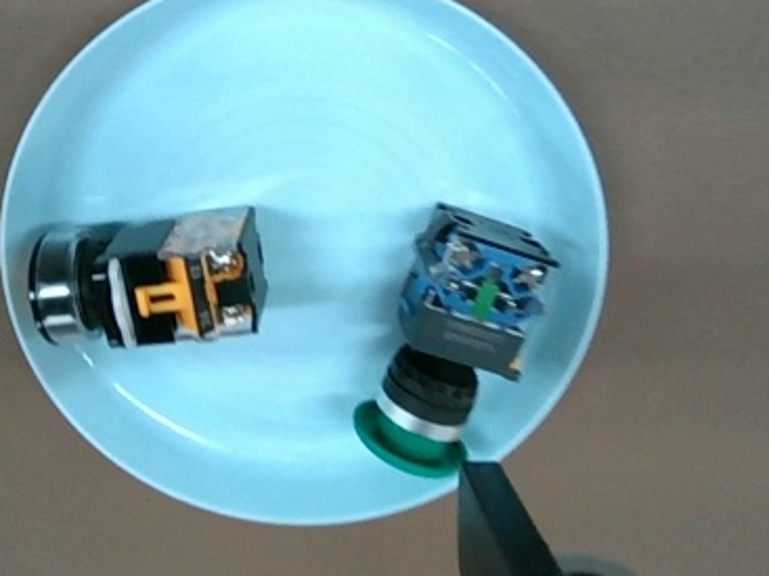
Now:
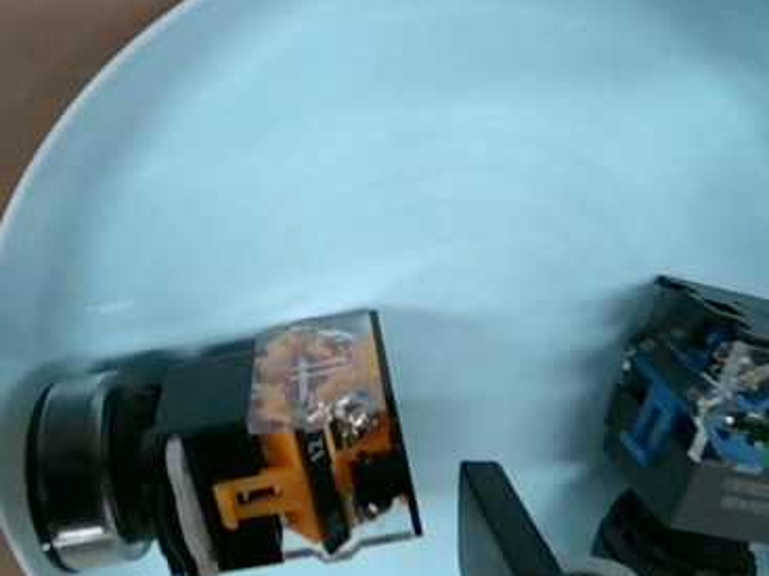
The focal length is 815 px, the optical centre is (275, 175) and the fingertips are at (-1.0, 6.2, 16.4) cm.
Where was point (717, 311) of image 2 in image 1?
[456, 220]
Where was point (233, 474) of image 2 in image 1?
[147, 282]
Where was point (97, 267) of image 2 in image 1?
[83, 165]
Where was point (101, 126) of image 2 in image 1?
[91, 75]
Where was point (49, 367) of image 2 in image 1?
[47, 225]
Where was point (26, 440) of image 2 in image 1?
[29, 265]
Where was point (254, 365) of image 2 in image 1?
[172, 229]
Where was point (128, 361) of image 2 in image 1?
[97, 225]
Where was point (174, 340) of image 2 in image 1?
[128, 216]
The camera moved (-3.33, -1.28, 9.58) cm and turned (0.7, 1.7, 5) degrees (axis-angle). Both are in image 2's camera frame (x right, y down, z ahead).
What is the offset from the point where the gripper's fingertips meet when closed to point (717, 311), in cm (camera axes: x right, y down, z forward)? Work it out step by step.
Same point in image 1: (456, 220)
Lens distortion: small
Without the rotation = (456, 220) rotated by (-0.7, -1.7, -5) degrees = (435, 215)
Shift in x = 435 - 717 = -282 px
Pixels from centre = 435 - 275 = 160 px
Depth = (focal length · move right - pixels from centre · move ahead) / shift = (815 · (-3.33) - 160 · 9.58) / (-282) = (-2713.95 - 1532.8) / (-282) = -4246.75 / (-282) = 15.1 cm
Right of the camera = (x - centre x) · depth / focal length = (717 - 275) · 15.1 / 815 = 8.2 cm
Down from the camera = (y - centre y) · depth / focal length = (311 - 175) · 15.1 / 815 = 2.5 cm
Offset = (right, down, depth) - fingertips = (8.2, 2.5, 15.1) - (-1.0, 6.2, 16.4) = (9.2, -3.7, -1.3) cm
Would the fingertips close on that exact spot? no
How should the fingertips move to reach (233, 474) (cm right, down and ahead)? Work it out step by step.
Same point in image 1: (147, 282)
Lens distortion: small
Without the rotation = (147, 282) rotated by (-0.7, -1.7, -5) degrees = (132, 305)
Shift in y = 305 - 474 = -169 px
Pixels from centre = 305 - 175 = 130 px
Depth = (focal length · move down - pixels from centre · move ahead) / shift = (815 · (-1.28) - 130 · 9.58) / (-169) = (-1043.2 - 1245.4) / (-169) = -2288.6 / (-169) = 13.5 cm
Right of the camera = (x - centre x) · depth / focal length = (233 - 275) · 13.5 / 815 = -0.7 cm
Down from the camera = (y - centre y) · depth / focal length = (474 - 175) · 13.5 / 815 = 5.0 cm
Offset = (right, down, depth) - fingertips = (-0.7, 5.0, 13.5) - (-1.0, 6.2, 16.4) = (0.3, -1.2, -2.9) cm
Would the fingertips close on that exact spot? maybe
